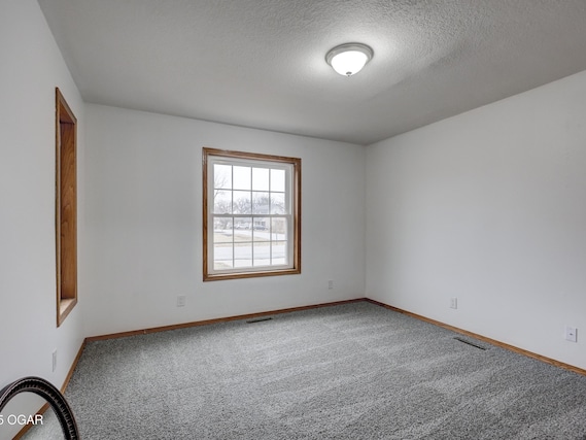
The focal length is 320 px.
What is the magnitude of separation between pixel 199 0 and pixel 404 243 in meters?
3.62

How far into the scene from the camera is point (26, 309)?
168 centimetres

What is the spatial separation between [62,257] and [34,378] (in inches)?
65.3

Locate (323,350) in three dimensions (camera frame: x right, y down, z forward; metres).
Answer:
(0.30, 1.26, 3.07)

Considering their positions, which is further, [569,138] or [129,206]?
[129,206]

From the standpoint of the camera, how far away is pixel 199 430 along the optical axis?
6.22 feet

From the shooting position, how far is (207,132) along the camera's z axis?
388 centimetres

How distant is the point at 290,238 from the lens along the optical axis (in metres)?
4.52

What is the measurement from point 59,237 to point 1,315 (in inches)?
37.9

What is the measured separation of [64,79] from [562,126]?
4.07 m

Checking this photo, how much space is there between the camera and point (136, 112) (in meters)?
3.51

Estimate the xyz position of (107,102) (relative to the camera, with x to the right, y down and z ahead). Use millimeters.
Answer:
(-1907, -1208, 3287)

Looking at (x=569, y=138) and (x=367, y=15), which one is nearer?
(x=367, y=15)

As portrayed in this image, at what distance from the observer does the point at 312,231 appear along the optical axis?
460 centimetres

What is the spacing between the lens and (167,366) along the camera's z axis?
2.75 metres

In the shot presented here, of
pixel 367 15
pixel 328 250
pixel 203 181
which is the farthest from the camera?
pixel 328 250

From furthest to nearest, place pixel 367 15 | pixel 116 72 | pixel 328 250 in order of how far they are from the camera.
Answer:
1. pixel 328 250
2. pixel 116 72
3. pixel 367 15

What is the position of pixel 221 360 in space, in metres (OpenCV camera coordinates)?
(-0.64, 1.26, 2.87)

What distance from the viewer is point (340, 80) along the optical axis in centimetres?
275

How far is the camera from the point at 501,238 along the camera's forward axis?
318 cm

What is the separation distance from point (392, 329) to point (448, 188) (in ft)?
5.82

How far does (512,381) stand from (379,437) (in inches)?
52.8
